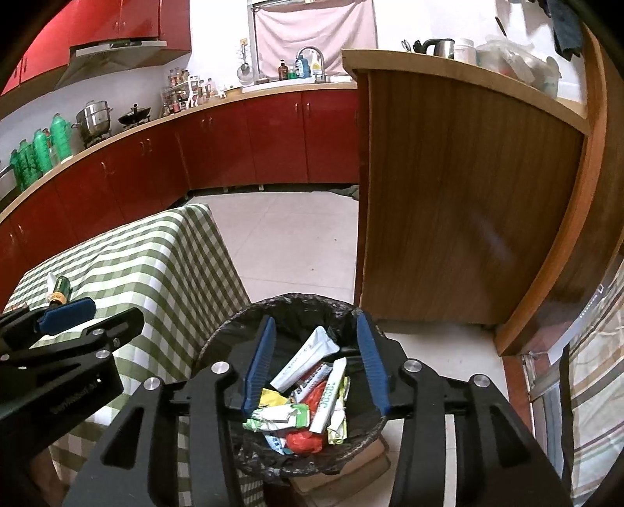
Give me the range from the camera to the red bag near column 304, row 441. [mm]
202 mm
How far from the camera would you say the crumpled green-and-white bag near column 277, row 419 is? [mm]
207 mm
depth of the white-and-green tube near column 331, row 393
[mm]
238 mm
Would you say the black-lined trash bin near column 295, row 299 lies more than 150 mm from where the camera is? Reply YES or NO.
YES
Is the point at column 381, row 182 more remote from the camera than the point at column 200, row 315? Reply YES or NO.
YES
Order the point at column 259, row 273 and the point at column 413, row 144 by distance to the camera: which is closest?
the point at column 413, row 144
